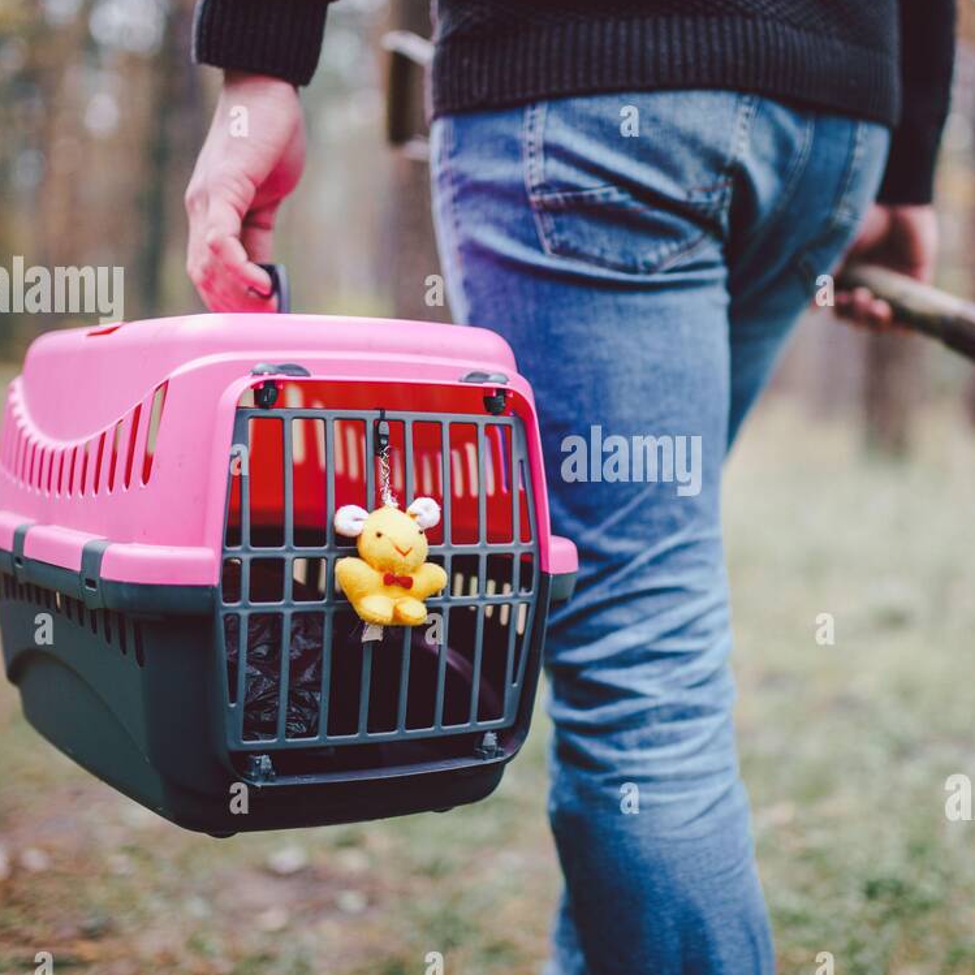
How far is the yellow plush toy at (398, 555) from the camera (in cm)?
93.1
